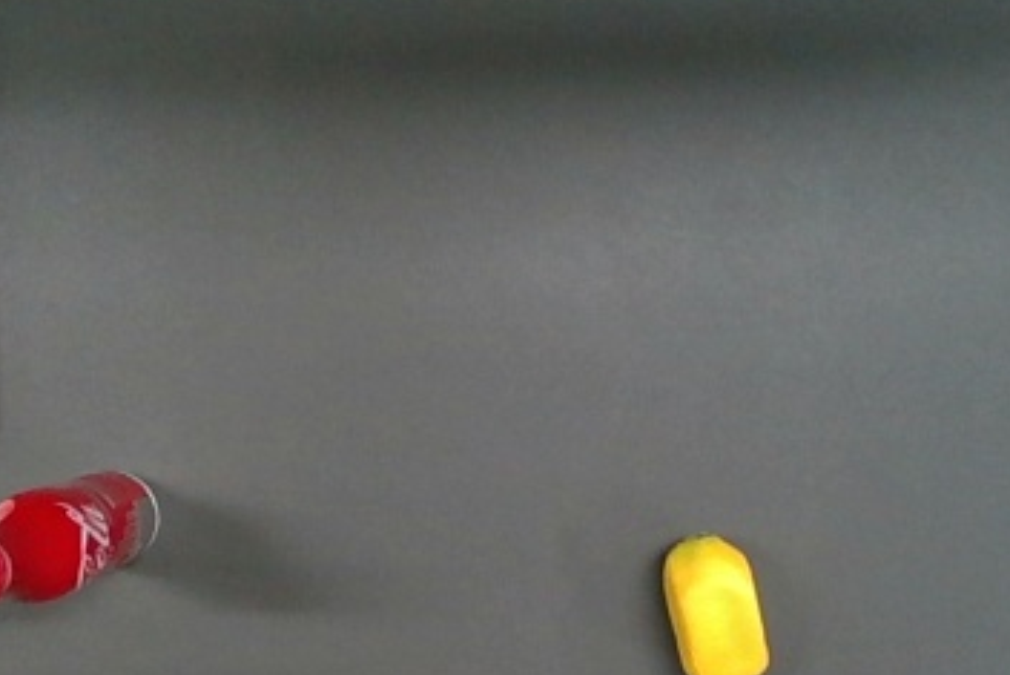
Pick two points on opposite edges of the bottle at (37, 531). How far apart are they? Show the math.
Actual span: about 4.9 cm
Edges: (28, 493), (55, 599)
Apparent span = sqrt((55 - 28)^2 + (599 - 493)^2) = 109 px
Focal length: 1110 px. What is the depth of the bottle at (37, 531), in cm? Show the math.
Distance = focal length * actual span / apparent span = 1110 * 4.9 / 109 = 49.9 cm
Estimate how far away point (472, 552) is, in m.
0.605
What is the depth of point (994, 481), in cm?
59.0
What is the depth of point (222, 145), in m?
0.595
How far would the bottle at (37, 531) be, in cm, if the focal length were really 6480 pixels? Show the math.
Distance = focal length * actual span / apparent span = 6480 * 4.9 / 109 = 291.3 cm
